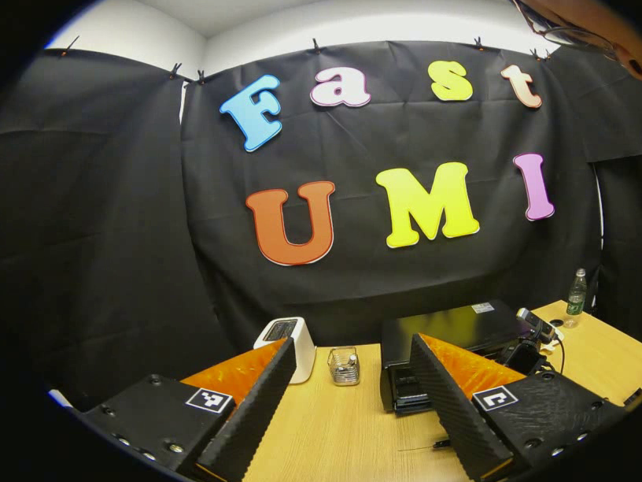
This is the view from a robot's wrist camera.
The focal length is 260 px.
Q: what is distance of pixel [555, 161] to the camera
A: 611 millimeters.
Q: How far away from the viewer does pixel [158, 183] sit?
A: 682 millimeters.
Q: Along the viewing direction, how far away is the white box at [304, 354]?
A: 592 millimeters.
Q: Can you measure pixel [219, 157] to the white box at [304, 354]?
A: 769 millimeters.
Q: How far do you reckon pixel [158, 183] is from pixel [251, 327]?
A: 661 millimeters.
